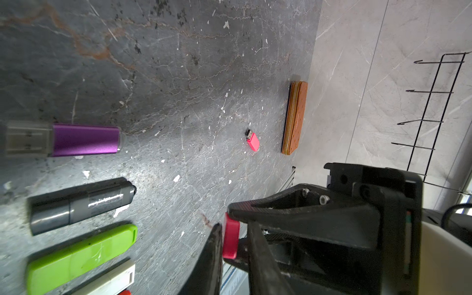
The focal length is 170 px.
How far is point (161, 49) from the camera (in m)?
0.132
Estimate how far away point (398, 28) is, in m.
0.503
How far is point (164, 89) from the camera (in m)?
0.141
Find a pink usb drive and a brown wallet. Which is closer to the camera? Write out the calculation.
Pink usb drive: pixel (252, 140), depth ≈ 29.5 cm
Brown wallet: pixel (295, 117), depth ≈ 44.6 cm
Compare the depths: 29.5 < 44.6
Closer to the camera: pink usb drive
